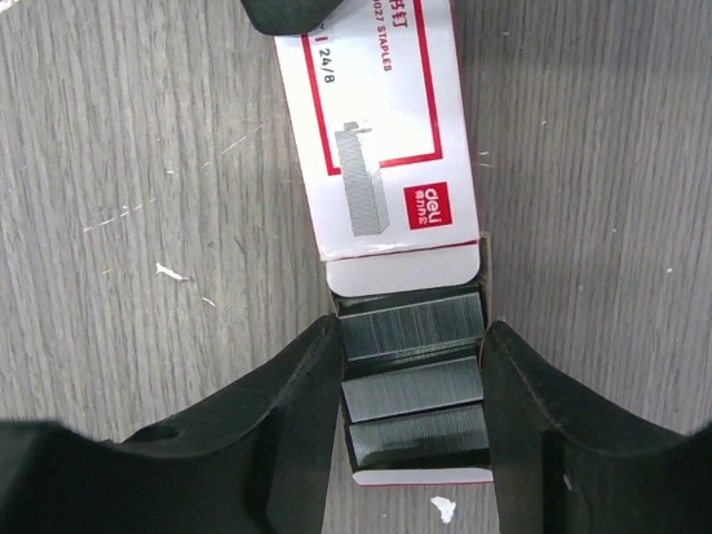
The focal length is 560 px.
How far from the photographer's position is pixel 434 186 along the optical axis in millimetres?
129

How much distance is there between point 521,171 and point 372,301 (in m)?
0.051

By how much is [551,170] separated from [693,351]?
0.234ft

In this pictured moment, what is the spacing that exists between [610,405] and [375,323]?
0.223 feet

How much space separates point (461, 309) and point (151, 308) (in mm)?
81

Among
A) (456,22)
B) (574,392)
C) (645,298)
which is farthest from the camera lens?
(645,298)

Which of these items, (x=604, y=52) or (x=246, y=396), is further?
(x=604, y=52)

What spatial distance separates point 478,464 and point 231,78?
4.65 inches

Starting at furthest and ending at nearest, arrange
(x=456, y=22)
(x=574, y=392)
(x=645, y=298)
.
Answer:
(x=645, y=298) → (x=456, y=22) → (x=574, y=392)

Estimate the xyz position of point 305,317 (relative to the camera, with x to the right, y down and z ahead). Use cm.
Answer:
(-1.3, 1.4, 15.3)

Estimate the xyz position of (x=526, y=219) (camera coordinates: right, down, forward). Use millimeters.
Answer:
(45, -13, 144)

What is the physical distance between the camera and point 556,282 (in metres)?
0.149

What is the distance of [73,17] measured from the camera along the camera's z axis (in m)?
0.133

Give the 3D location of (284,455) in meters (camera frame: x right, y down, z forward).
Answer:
(-0.010, 0.027, 0.081)

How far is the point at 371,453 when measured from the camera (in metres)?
0.153

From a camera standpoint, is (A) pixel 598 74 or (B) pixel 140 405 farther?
(B) pixel 140 405

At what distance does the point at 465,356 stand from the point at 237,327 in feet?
0.201

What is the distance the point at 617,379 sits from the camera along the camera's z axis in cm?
15.7

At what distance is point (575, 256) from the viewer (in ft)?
0.482

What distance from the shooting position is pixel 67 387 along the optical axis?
15.9 cm

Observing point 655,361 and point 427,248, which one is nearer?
point 427,248

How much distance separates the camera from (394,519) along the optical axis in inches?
6.73

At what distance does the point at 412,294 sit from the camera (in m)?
0.139
